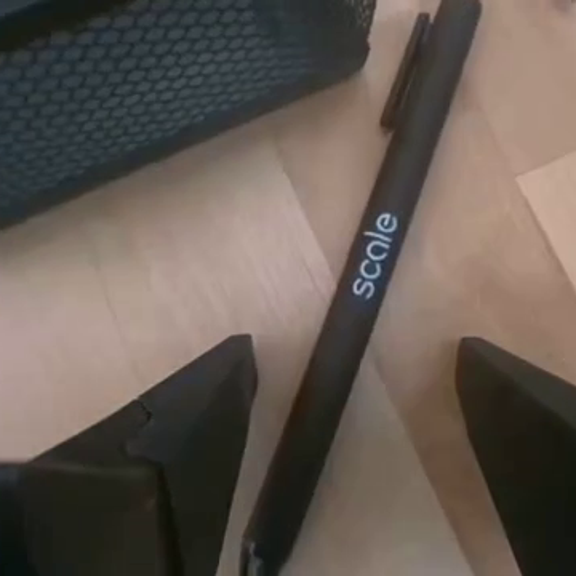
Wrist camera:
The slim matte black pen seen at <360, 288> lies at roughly 101 millimeters from the camera.
